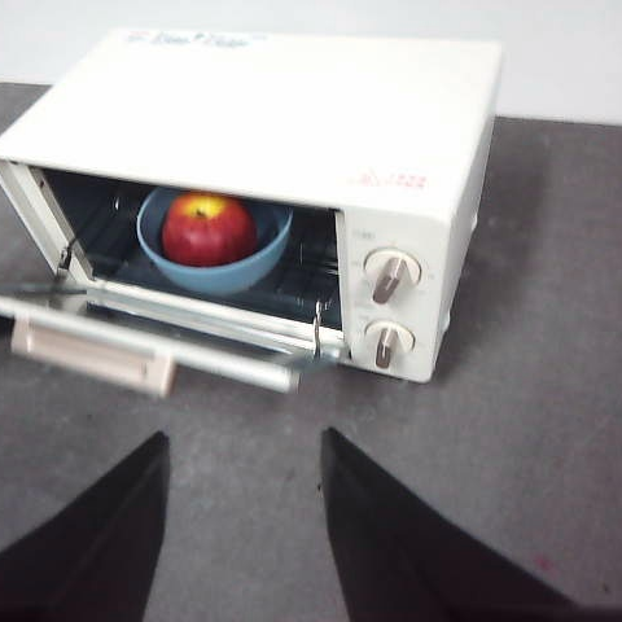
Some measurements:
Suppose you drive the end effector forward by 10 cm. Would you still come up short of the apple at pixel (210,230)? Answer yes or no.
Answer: Yes
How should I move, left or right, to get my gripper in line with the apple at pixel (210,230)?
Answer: Left
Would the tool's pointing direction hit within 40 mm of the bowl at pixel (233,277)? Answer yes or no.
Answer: No
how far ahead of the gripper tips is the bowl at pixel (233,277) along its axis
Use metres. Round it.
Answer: 0.34 m
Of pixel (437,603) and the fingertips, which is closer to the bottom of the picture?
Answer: Pixel (437,603)
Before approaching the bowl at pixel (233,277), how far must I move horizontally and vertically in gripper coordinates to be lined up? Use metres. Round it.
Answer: 0.01 m left, 0.07 m down
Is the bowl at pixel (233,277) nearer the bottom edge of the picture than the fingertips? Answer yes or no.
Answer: No
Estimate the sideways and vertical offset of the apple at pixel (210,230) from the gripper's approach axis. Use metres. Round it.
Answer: 0.02 m left, 0.03 m down
